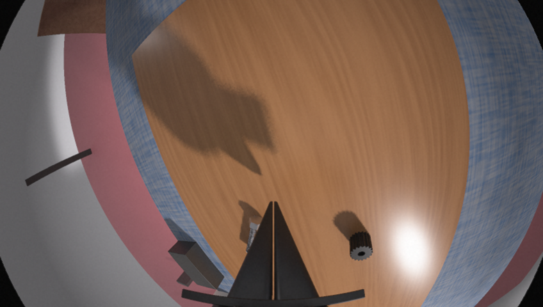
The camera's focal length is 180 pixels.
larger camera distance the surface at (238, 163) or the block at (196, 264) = the block at (196, 264)
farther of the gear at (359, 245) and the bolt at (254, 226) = the bolt
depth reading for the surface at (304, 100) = 12 cm
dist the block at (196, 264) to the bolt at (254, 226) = 14 cm
